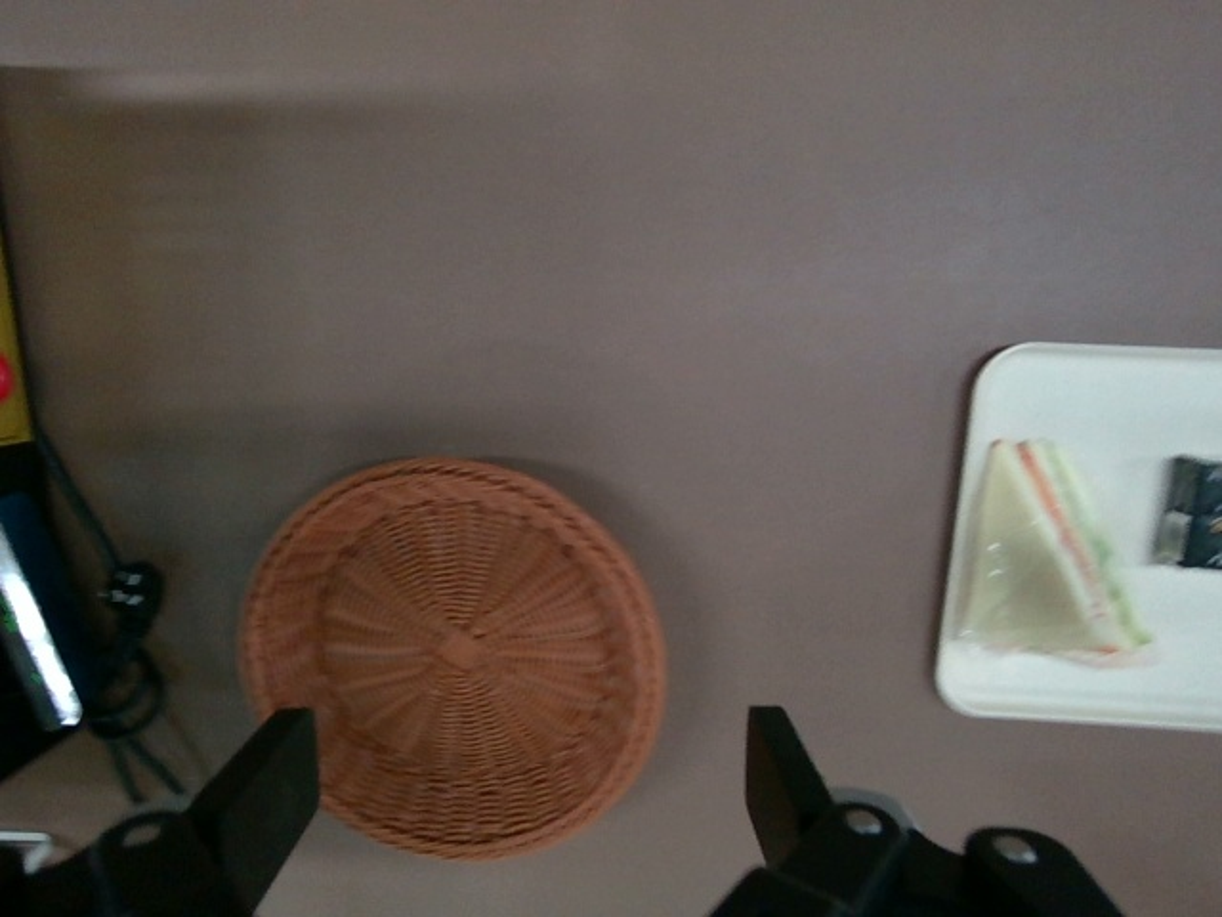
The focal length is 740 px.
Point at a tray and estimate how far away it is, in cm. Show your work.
Location: (1127, 409)
Edges: (1077, 721), (1092, 347)
Span in the image = √((1092 - 1077)² + (721 - 347)²) = 374 px
Physical span ≈ 27.0 cm
Distance from the camera = focal length · physical span / span in the image = 740 · 27.0 / 374 = 53.4 cm
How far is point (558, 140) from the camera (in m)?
0.489
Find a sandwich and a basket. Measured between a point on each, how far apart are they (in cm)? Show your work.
Sandwich: pixel (1045, 591), depth ≈ 52.0 cm
Basket: pixel (464, 631), depth ≈ 54.0 cm
Difference across the image ≈ 41.5 cm
Depth difference = 54.0 - 52.0 = 2.0 cm
Straight-line distance = √(difference across the image² + depth difference²) = √(41.5² + 2.0²) = 41.5 cm
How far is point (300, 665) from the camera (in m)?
0.542
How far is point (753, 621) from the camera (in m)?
0.542
